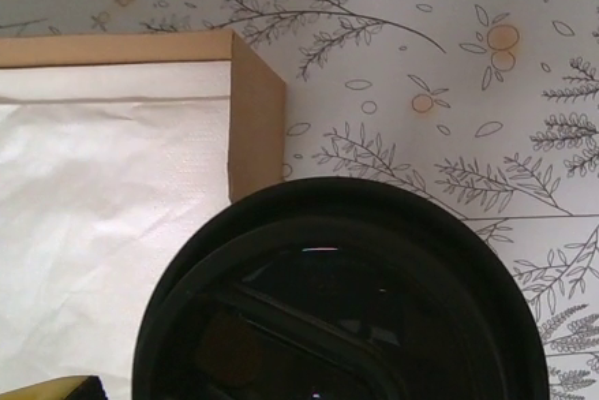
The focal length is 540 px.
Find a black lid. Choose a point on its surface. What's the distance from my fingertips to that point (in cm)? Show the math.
Where the fingertips would meet: at (372, 397), depth: about 9.3 cm
Black lid: at (341, 366), depth: about 9.8 cm
Forward = object depth - fingertip depth = 9.8 - 9.3 = 0.5 cm
Right of the fingertips: about -0.6 cm
Down from the fingertips: about -0.4 cm
Distance = sqrt(forward^2 + right^2 + down^2) = sqrt(0.5^2 + (-0.6)^2 + (-0.4)^2) = 0.9 cm
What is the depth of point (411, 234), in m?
0.10
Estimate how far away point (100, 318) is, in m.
0.19
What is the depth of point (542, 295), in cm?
20.9
